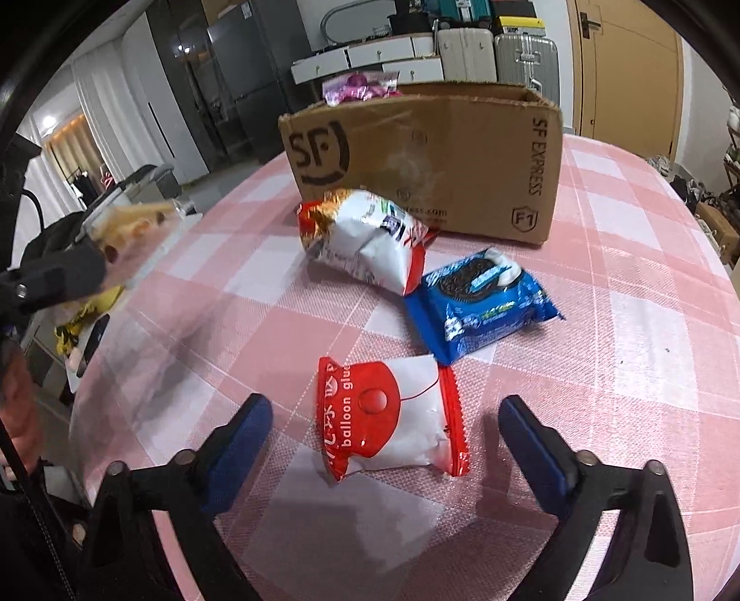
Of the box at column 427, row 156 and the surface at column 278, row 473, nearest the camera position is the surface at column 278, row 473.
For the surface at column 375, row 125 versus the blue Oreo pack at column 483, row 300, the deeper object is the surface at column 375, row 125.
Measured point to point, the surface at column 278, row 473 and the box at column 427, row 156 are 224 mm apart.
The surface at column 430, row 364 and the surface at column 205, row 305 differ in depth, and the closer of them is the surface at column 430, row 364.
